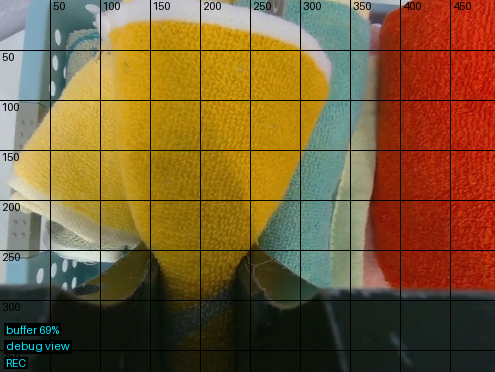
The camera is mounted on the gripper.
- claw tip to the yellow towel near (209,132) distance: 6.9 cm
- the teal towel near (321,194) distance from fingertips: 5.3 cm
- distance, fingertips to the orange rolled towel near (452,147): 10.8 cm
